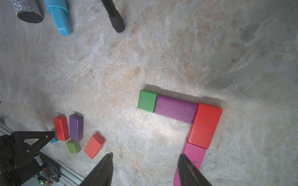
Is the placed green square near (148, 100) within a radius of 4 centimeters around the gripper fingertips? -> no
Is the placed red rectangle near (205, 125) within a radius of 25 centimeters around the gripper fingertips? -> yes
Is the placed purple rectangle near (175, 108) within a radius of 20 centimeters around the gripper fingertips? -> yes
